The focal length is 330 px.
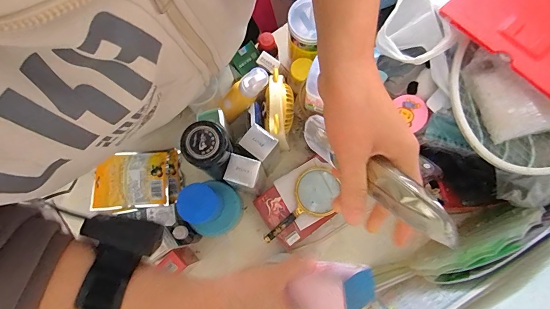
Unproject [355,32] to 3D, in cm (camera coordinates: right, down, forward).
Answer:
(5.8, -8.8, 23.5)

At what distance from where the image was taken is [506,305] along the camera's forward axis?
37.1cm

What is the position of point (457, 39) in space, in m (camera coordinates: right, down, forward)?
(0.274, -0.172, 0.491)

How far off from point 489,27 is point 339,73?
13.61 inches

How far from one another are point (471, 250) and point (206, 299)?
36.1 cm

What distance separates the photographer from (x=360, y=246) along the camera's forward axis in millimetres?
611

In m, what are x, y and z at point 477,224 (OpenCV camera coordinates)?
(0.332, 0.114, 0.536)

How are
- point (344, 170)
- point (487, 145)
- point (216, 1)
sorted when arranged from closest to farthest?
point (344, 170) → point (216, 1) → point (487, 145)

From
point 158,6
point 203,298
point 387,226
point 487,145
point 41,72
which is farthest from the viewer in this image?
point 387,226

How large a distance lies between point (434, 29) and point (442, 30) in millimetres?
11

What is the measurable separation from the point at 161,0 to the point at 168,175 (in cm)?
46.6

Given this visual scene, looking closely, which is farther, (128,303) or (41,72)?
(128,303)

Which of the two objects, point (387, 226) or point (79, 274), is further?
point (387, 226)

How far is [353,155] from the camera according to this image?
0.242 m

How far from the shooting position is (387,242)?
59.9 cm

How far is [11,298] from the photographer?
25.7 centimetres

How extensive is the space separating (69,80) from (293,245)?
474mm

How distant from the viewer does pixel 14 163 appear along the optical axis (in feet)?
0.642

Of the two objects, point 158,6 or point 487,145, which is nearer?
point 158,6

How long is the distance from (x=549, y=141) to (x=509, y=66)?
12.4 centimetres

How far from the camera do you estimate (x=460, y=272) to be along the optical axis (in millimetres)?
440

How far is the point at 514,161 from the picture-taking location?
455 mm

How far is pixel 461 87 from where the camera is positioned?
0.483 m
